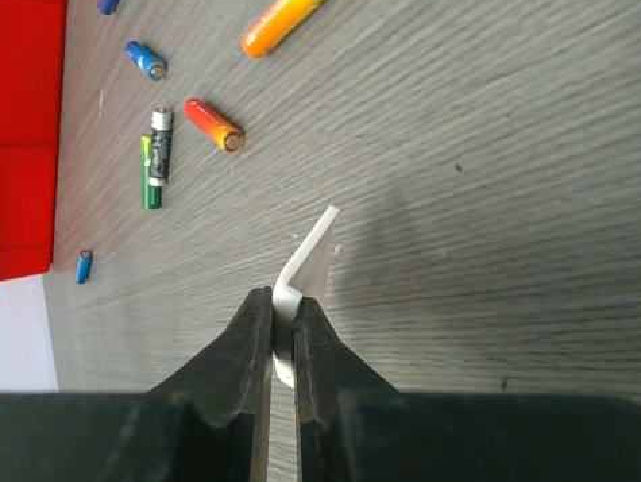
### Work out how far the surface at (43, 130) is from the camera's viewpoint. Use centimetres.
~50.0 cm

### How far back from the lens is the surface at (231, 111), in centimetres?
~22.5 cm

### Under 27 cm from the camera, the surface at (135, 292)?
no

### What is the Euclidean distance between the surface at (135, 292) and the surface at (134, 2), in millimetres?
~188 mm

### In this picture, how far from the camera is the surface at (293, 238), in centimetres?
~19.7 cm

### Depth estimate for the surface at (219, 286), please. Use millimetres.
~253 mm

